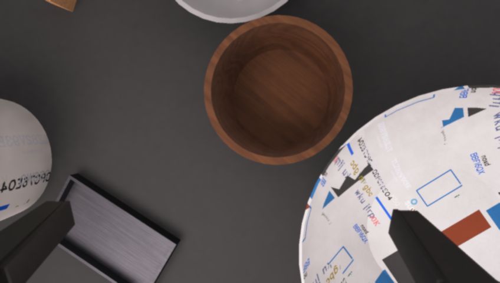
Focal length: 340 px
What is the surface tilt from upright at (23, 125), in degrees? 4 deg
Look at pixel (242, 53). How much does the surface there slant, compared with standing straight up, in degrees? 7 deg
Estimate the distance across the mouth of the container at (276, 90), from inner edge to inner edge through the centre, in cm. 7.7 cm
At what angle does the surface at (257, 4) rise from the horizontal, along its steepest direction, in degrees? 46 deg
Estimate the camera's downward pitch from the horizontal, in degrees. 82 deg
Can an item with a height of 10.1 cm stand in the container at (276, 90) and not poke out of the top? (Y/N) N
